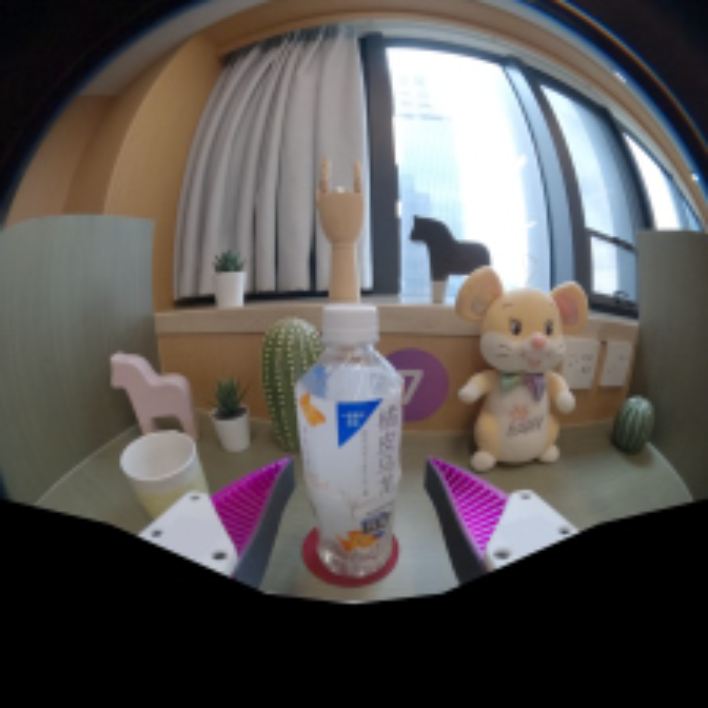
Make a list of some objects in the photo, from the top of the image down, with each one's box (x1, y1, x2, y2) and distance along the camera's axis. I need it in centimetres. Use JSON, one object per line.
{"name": "wooden hand model", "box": [316, 158, 363, 303], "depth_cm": 44.7}
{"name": "black horse figurine", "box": [411, 215, 490, 300], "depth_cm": 41.6}
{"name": "small potted succulent", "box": [215, 250, 247, 307], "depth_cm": 42.4}
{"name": "plush mouse toy", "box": [455, 266, 588, 471], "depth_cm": 28.1}
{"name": "clear plastic bottle", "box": [294, 303, 405, 578], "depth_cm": 13.0}
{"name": "green cactus", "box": [262, 316, 322, 452], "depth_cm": 33.8}
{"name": "white wall socket", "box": [559, 338, 601, 389], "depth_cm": 34.7}
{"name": "purple round sign", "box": [389, 348, 449, 420], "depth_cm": 41.0}
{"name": "pink horse figurine", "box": [111, 354, 199, 439], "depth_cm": 34.0}
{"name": "small potted succulent", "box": [212, 376, 250, 452], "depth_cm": 36.8}
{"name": "white paper cup", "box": [120, 430, 209, 518], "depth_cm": 24.1}
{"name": "red round coaster", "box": [303, 528, 398, 588], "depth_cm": 21.7}

